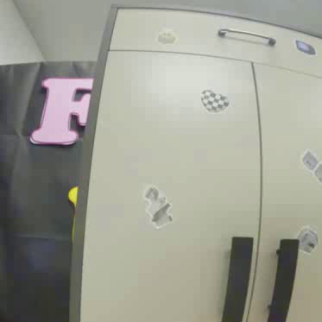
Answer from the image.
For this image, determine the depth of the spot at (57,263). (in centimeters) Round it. 79
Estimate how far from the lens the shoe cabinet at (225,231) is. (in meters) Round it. 0.39
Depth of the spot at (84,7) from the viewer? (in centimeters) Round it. 193
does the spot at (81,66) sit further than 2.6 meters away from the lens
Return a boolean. false
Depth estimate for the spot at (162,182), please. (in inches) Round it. 16
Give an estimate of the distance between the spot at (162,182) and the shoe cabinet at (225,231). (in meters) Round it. 0.12
